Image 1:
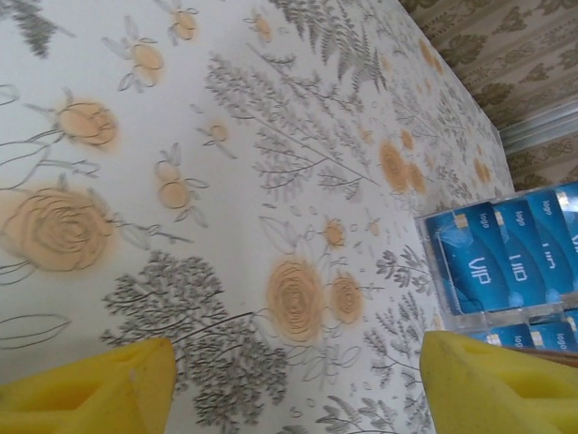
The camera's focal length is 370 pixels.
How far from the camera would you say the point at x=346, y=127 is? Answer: 26.6 centimeters
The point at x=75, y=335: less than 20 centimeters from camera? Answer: yes
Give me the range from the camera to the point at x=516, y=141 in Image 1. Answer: 73.2 centimeters
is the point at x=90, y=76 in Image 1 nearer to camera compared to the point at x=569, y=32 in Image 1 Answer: yes
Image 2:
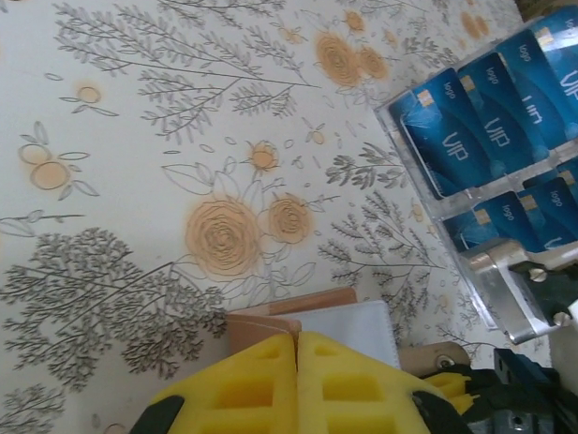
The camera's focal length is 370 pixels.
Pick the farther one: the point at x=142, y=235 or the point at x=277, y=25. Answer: the point at x=277, y=25
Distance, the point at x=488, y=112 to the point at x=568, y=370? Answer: 18.4 centimeters
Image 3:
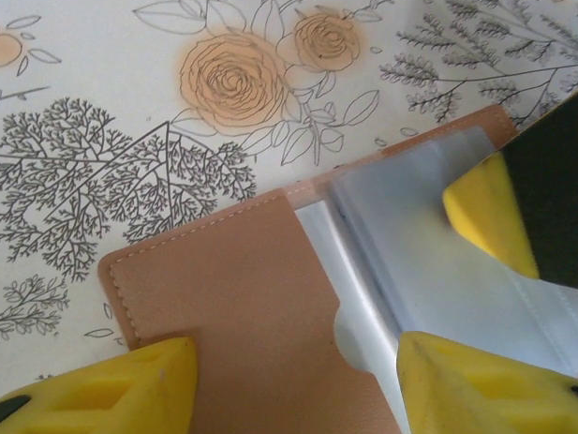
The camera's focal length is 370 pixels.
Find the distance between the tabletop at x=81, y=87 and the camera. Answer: 12.5 centimeters
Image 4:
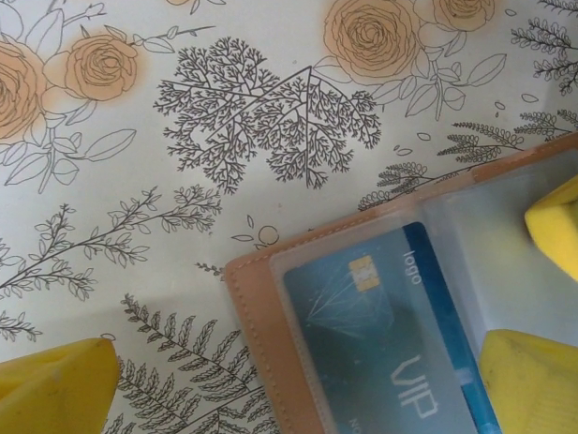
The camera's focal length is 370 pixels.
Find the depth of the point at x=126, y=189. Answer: 13.6 centimeters
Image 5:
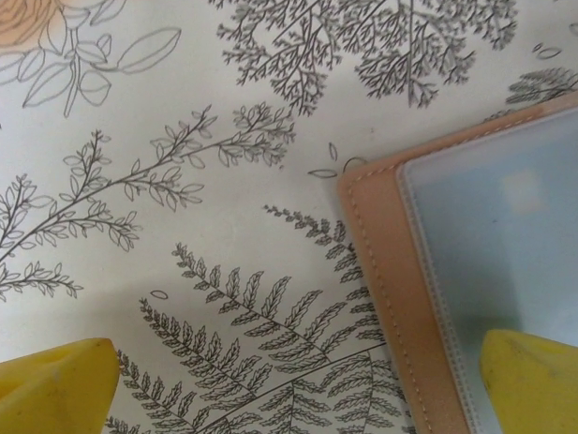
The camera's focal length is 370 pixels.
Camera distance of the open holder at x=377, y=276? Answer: 10.4 centimeters
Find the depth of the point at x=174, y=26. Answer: 10.3 centimeters
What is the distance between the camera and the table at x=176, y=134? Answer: 10.5 centimeters
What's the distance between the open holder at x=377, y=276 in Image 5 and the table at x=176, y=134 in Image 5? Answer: 7.0 centimeters
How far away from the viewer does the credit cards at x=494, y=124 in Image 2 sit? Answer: 26.7 centimeters
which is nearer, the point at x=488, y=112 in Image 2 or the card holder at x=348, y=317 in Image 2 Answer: the card holder at x=348, y=317 in Image 2
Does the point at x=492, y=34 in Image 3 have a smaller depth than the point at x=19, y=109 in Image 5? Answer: no
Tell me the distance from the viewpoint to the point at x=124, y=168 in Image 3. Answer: 12.1 centimeters
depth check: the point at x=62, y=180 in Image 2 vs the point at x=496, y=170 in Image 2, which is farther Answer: the point at x=496, y=170 in Image 2
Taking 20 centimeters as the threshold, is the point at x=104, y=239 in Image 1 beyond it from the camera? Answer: no
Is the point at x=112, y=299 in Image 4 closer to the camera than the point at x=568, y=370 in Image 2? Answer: yes
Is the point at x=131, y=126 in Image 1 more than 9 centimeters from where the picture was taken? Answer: yes
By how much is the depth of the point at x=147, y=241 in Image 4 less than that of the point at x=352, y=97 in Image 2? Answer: 13.8 centimeters
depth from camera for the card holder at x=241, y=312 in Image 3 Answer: 11.5 centimeters
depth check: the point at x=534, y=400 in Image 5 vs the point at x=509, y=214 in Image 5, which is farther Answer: the point at x=509, y=214 in Image 5
